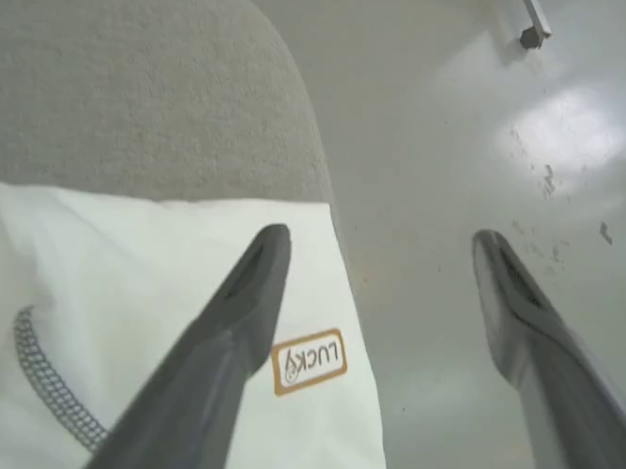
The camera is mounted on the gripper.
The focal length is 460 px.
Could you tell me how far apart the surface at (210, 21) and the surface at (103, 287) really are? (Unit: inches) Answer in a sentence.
The vector from the surface at (210, 21) to the surface at (103, 287) has a length of 6.4 inches.

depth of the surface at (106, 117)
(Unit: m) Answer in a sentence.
The surface at (106, 117) is at a depth of 0.209 metres.

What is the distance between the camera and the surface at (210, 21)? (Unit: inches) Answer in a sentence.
The surface at (210, 21) has a depth from the camera of 10.3 inches.

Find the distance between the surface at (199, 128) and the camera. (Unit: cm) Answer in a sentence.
In this image, the depth of the surface at (199, 128) is roughly 23.7 centimetres.

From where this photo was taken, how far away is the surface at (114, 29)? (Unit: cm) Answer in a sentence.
From the viewpoint of this photo, the surface at (114, 29) is 22.4 centimetres away.

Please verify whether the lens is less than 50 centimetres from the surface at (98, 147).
yes

